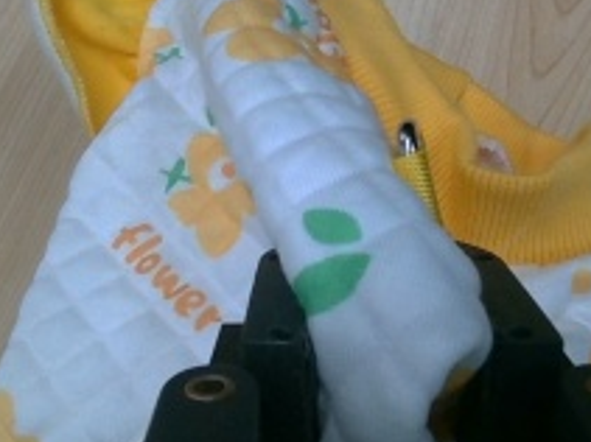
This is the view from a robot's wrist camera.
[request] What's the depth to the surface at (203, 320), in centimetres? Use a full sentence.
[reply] From the viewpoint of this photo, the surface at (203, 320) is 10.1 cm away.
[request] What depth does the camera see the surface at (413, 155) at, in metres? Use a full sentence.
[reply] Measured from the camera, the surface at (413, 155) is 0.128 m away.
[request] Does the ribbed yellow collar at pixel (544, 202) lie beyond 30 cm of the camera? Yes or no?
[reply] no
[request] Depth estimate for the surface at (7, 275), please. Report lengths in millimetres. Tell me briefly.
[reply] The surface at (7, 275) is at a depth of 238 mm.
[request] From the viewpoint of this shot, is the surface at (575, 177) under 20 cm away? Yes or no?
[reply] yes
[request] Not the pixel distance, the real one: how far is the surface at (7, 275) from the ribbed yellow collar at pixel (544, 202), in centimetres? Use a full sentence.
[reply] The distance separating the surface at (7, 275) and the ribbed yellow collar at pixel (544, 202) is roughly 20.1 cm.
